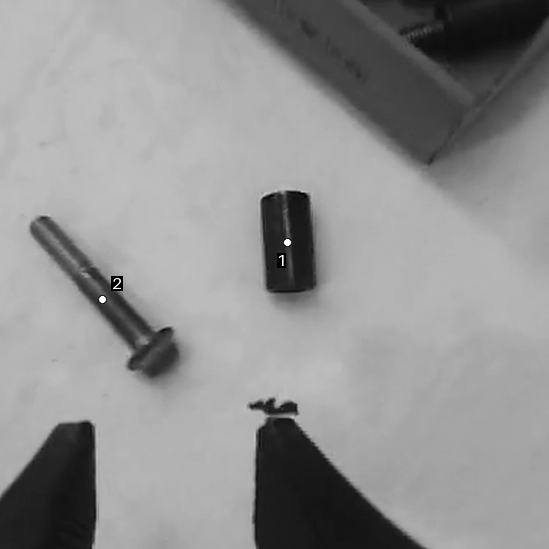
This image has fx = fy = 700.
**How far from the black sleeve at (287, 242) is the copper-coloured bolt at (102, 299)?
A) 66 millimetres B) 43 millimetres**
A)

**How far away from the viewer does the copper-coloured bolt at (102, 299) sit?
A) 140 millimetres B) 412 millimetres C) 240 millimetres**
C)

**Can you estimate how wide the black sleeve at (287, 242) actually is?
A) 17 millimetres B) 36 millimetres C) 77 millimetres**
A)

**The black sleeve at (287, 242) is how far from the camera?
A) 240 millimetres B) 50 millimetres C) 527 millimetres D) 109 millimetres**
A)

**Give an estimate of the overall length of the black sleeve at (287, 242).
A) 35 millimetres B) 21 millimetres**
A)

